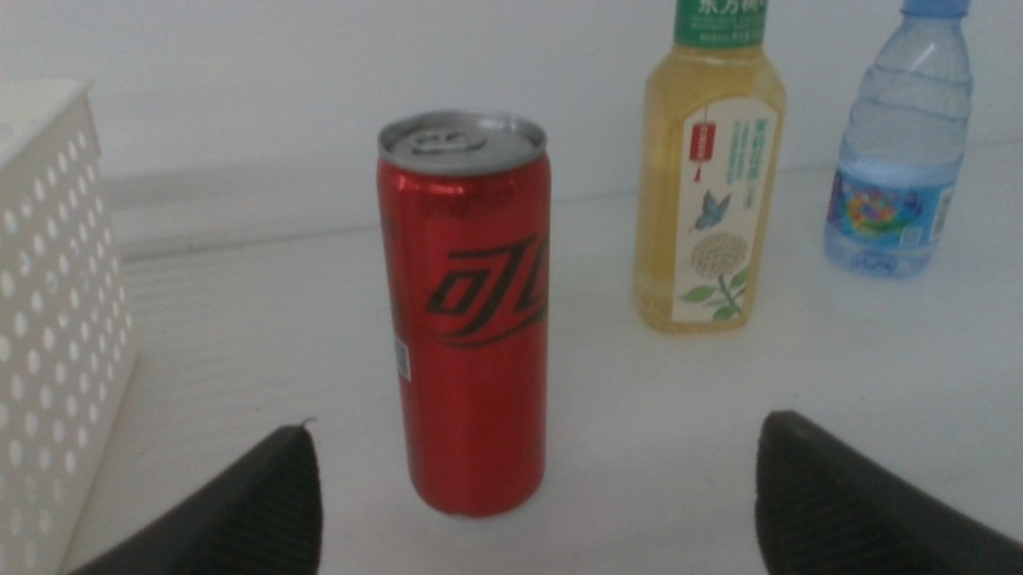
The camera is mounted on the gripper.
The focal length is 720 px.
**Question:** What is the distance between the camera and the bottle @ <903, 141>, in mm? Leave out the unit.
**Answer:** 392

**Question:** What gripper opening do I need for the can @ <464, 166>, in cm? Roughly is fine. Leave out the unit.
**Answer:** 5

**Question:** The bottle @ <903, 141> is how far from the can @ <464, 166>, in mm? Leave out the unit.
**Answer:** 294

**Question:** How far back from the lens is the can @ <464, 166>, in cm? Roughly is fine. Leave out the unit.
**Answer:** 21

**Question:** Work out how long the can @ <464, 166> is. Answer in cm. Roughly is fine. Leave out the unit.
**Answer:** 15

